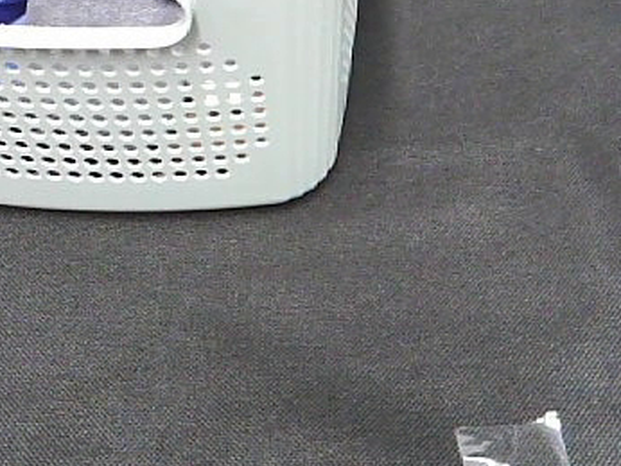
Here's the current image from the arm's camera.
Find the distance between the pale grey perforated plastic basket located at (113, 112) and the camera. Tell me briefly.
Somewhere near 0.386 meters.
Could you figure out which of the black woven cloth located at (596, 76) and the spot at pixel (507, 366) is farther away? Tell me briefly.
The black woven cloth located at (596, 76), I'd say.
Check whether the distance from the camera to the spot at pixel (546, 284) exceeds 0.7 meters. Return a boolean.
false
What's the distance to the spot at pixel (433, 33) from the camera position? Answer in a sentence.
The camera is 0.536 meters from the spot at pixel (433, 33).
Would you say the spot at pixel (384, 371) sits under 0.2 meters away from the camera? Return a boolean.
false
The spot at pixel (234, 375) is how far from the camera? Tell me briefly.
About 0.399 meters.
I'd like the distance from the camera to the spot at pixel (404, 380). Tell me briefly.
Depth: 0.396 meters.
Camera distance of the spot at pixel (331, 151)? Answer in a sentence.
It's about 0.450 meters away.
